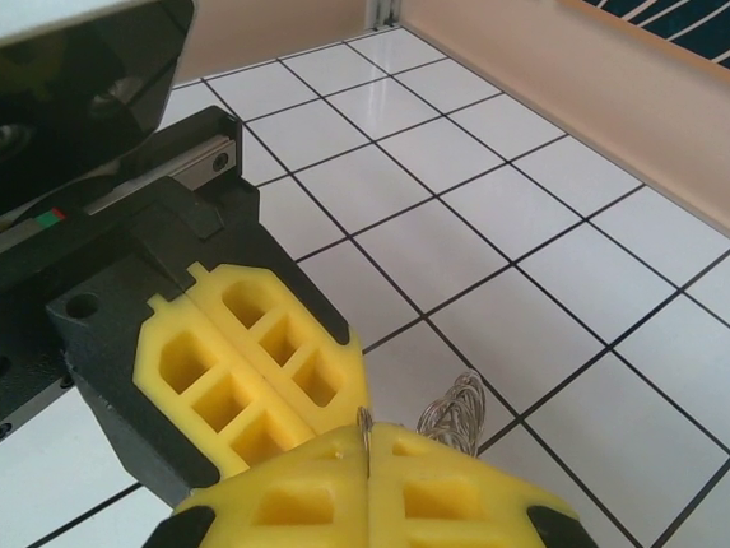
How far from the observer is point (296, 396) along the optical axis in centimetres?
10.9

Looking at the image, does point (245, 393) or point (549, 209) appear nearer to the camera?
point (245, 393)

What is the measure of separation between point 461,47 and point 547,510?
0.72 metres

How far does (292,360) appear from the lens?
11.3 cm

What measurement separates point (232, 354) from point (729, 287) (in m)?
0.47

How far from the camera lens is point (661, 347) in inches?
15.11

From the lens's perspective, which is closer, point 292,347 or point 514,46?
point 292,347

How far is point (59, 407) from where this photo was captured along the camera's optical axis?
0.32 metres

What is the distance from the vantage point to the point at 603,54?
53.2 centimetres

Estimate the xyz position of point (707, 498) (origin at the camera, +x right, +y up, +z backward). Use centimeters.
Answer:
(21.2, -13.9, -31.3)

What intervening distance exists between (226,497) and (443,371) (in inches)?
11.91

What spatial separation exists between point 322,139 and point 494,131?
191 mm

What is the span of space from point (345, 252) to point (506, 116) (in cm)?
28.7

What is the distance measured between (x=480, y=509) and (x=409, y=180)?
17.40 inches

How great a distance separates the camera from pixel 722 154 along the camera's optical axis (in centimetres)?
47.8

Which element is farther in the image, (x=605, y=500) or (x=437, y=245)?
(x=437, y=245)

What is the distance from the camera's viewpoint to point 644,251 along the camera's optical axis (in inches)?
17.71

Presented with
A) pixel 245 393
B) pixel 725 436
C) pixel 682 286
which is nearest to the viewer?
pixel 245 393

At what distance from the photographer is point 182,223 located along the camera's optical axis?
11.7cm

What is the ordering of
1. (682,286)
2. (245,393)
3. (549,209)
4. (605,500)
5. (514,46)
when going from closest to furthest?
1. (245,393)
2. (605,500)
3. (682,286)
4. (549,209)
5. (514,46)

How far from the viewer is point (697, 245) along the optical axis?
1.507ft

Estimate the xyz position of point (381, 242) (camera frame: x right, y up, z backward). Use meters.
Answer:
(0.014, 0.027, -0.433)

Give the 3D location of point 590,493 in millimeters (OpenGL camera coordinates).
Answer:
(138, -135, -310)
